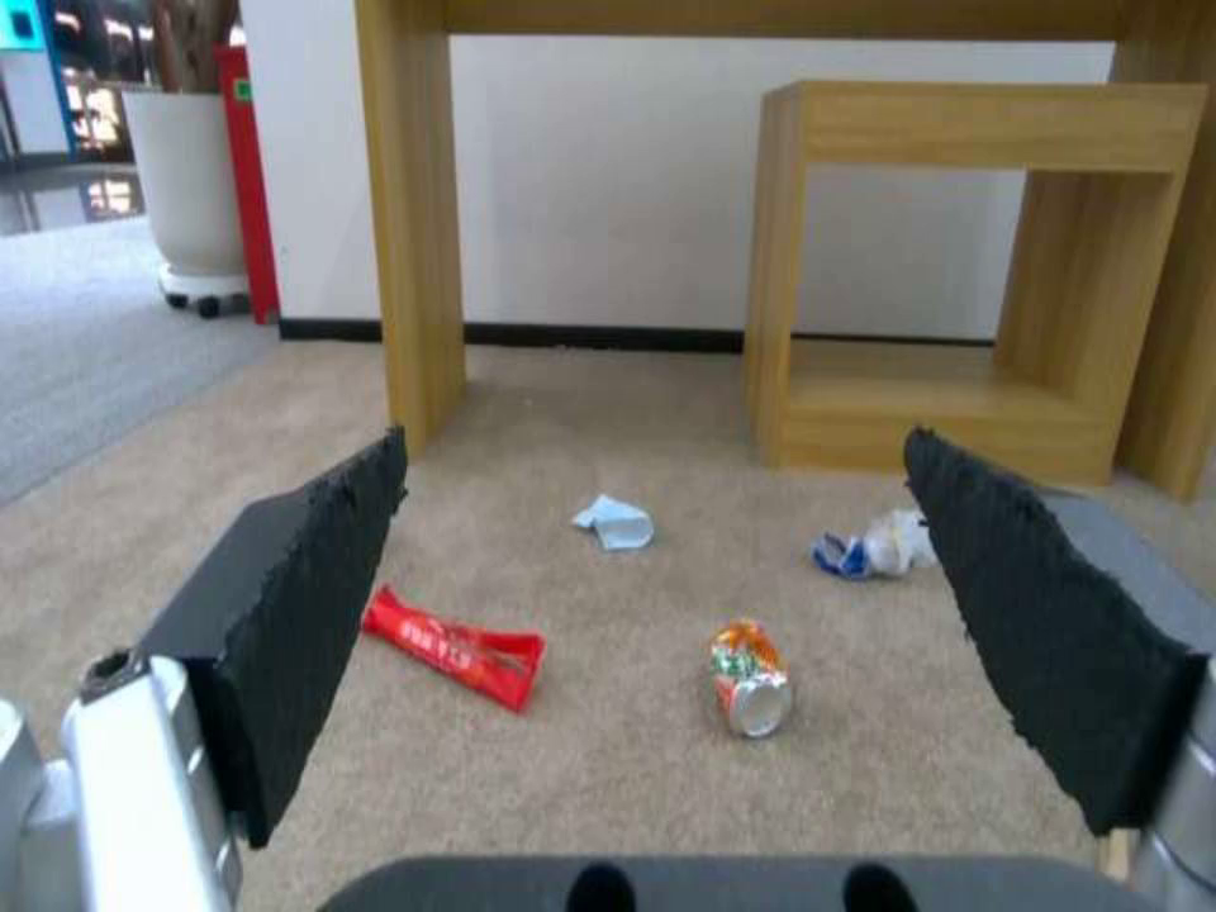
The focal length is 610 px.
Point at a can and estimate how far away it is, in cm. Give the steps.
Location: (754, 685)
Edges: (716, 690), (784, 667)
Size in the image = √((784 − 716)² + (690 − 667)²) = 72 px
Real size ≈ 7.1 cm
Depth = focal length × real size ÷ size in the image = 610 × 7.1 ÷ 72 = 60.2 cm
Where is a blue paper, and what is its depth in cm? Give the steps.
Location: (622, 527)
Edges: (593, 504), (644, 546)
Size in the image = √((644 − 593)² + (546 − 504)²) = 66 px
Real size ≈ 9.8 cm
Depth = focal length × real size ÷ size in the image = 610 × 9.8 ÷ 66 = 90.6 cm
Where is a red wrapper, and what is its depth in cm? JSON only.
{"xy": [495, 663], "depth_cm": 63.7}
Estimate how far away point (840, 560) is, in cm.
80.4
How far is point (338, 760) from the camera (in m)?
0.573
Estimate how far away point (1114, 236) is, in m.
1.009
